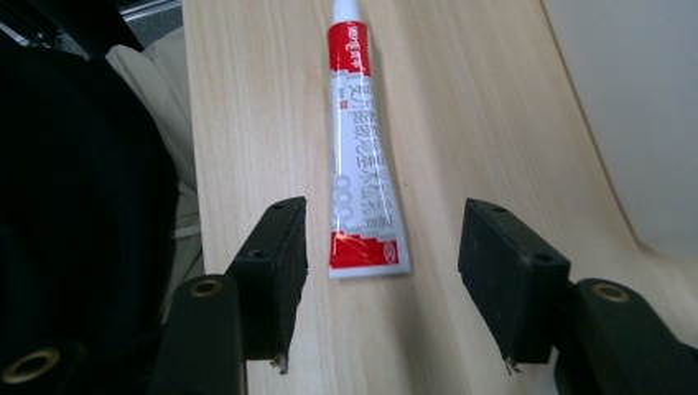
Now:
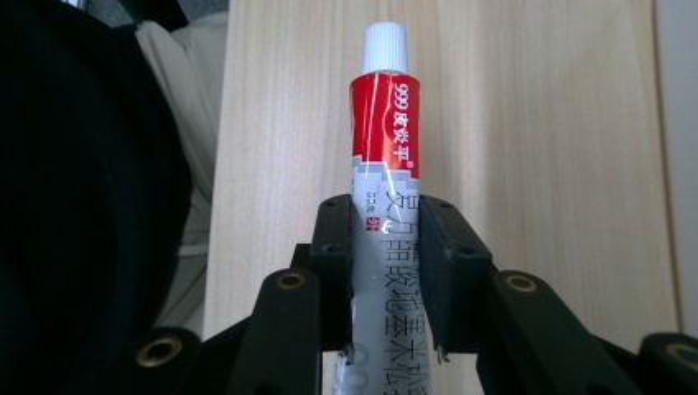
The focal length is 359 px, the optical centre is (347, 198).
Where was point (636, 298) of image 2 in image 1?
[554, 118]
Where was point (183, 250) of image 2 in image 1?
[179, 233]
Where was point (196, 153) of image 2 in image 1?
[177, 147]
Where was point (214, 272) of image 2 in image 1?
[203, 192]
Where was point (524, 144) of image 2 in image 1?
[438, 29]
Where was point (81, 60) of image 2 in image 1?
[60, 75]
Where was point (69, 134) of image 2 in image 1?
[59, 133]
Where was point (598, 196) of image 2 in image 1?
[506, 51]
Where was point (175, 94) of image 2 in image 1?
[149, 98]
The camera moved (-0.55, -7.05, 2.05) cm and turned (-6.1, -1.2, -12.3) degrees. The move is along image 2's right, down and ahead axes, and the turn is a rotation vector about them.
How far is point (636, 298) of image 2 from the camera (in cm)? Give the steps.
Same point in image 1: (554, 118)
Lens distortion: small
Corrected for the turn = (554, 118) rotated by (6.1, 1.2, 12.3) degrees = (586, 125)
Shift in y = 125 - 298 = -173 px
Pixels from centre = 125 - 198 = -73 px
Depth = (focal length * move down - pixels from centre * move ahead) / shift = (359 * (-7.05) - (-73) * 2.05) / (-173) = (-2530.95 - (-149.65)) / (-173) = -2381.3 / (-173) = 13.8 cm
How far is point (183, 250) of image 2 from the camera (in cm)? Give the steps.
Same point in image 1: (179, 233)
Lens distortion: small
Corrected for the turn = (179, 233) rotated by (6.1, 1.2, 12.3) degrees = (188, 159)
Shift in y = 159 - 250 = -91 px
Pixels from centre = 159 - 198 = -39 px
Depth = (focal length * move down - pixels from centre * move ahead) / shift = (359 * (-7.05) - (-39) * 2.05) / (-91) = (-2530.95 - (-79.95)) / (-91) = -2451 / (-91) = 26.9 cm
